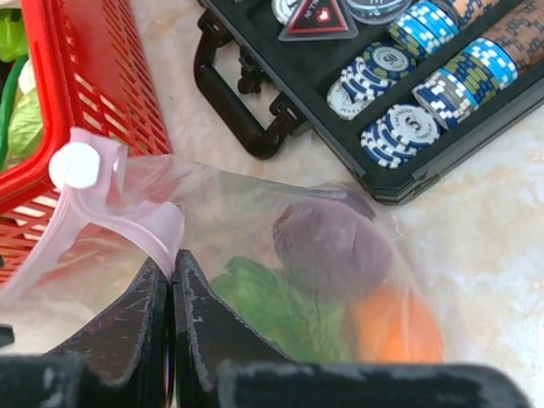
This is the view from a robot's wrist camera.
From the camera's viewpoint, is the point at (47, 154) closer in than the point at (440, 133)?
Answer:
yes
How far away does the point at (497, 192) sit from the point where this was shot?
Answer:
0.407 metres
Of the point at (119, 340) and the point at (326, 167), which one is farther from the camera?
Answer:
the point at (326, 167)
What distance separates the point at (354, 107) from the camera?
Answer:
0.410 metres
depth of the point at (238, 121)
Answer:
0.459 metres
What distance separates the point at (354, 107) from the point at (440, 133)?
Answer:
0.065 metres
